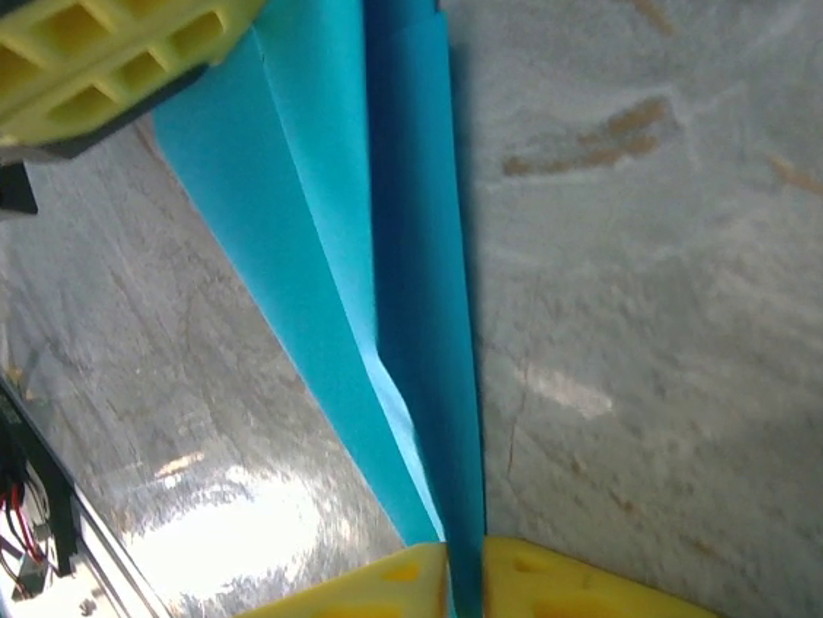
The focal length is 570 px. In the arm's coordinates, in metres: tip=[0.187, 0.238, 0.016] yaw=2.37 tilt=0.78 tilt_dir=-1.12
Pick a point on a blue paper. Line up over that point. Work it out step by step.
Blue paper: at (308, 146)
Where the gripper would land: (468, 566)
Gap right in the image ≈ -0.034 m
Gap up in the image ≈ 0.069 m
Image right, in the arm's axes = (cos(yaw), sin(yaw)) = (cos(2.37), sin(2.37)) = (-0.717, 0.697)
Image up, in the arm's axes = (-sin(yaw), cos(yaw)) = (-0.697, -0.717)
Move = gap right × image right + gap up × image up = -0.034 × (-0.717, 0.697) + 0.069 × (-0.697, -0.717) = (-0.024, -0.073) m
Goal = tip + move = (0.187, 0.238) + (-0.024, -0.073) = (0.163, 0.165) m
Distance to move = √((-0.024)² + (-0.073)²) = 0.077 m
Already lined up (within 0.02 m)? 0.077 ≥ 0.02, so no
